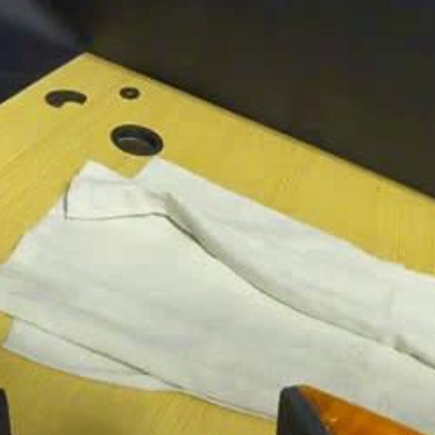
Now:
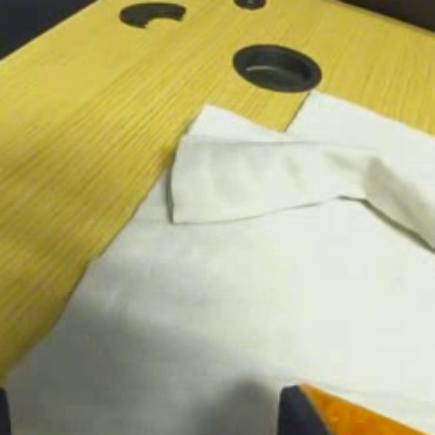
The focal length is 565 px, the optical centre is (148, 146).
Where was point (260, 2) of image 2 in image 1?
[136, 94]
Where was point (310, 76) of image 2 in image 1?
[156, 146]
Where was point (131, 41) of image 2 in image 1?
[48, 117]
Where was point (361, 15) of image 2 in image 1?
[203, 106]
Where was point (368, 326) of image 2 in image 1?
[154, 271]
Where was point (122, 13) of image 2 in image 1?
[46, 96]
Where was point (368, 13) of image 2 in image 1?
[208, 105]
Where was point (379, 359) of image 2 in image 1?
[157, 285]
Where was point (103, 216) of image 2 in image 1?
[31, 212]
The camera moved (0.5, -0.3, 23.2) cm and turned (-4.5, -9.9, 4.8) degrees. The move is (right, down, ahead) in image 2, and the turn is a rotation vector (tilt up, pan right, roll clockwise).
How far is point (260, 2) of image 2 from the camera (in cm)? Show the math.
Match in image 1: (136, 94)
Lens distortion: too large to triangulate
Estimated depth ≈ 38.8 cm
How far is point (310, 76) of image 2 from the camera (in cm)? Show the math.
Match in image 1: (156, 146)
Lens distortion: too large to triangulate
Estimated depth ≈ 31.2 cm
